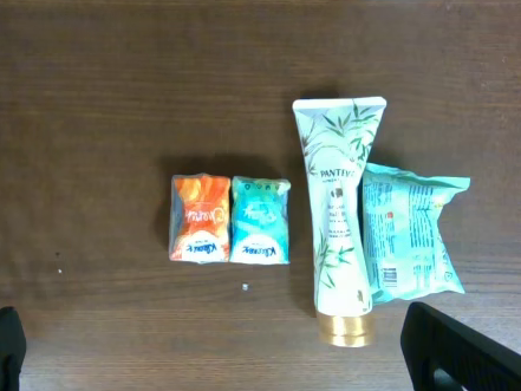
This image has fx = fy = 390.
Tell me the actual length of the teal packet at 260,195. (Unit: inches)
roughly 2.8 in

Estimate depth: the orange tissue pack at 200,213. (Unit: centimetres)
roughly 32.7 cm

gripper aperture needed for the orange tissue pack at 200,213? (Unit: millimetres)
roughly 50 mm

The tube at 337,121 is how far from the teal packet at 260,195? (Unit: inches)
roughly 3.5 in

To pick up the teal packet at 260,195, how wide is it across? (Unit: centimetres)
roughly 4.8 cm

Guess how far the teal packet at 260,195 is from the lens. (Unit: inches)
roughly 12.8 in

